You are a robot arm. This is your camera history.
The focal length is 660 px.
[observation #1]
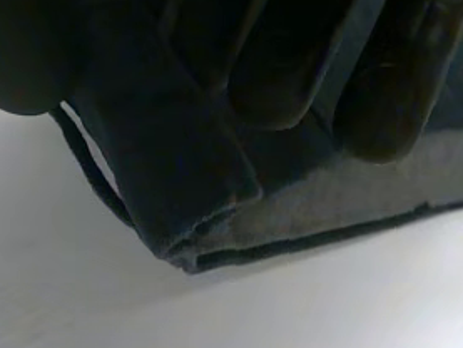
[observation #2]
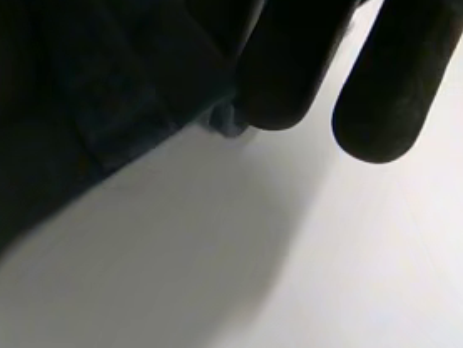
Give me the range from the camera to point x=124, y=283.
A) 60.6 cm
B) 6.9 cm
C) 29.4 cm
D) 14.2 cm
D) 14.2 cm
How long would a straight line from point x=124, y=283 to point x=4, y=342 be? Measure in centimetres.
2.9 cm
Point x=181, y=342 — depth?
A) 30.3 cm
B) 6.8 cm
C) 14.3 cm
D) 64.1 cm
C) 14.3 cm
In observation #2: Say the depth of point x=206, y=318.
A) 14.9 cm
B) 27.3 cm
A) 14.9 cm
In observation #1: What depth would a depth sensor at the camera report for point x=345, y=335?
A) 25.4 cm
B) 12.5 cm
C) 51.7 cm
A) 25.4 cm
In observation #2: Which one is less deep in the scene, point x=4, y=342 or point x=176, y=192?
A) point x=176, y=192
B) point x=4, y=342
B) point x=4, y=342
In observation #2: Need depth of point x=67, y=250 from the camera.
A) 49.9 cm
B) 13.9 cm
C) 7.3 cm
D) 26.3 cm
B) 13.9 cm
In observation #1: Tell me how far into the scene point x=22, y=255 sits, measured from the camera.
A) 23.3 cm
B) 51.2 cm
A) 23.3 cm
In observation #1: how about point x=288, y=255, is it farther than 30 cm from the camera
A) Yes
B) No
B) No
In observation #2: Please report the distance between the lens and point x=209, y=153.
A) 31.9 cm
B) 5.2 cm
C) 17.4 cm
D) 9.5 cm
C) 17.4 cm
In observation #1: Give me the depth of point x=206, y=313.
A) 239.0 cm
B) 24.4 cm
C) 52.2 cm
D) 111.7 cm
B) 24.4 cm
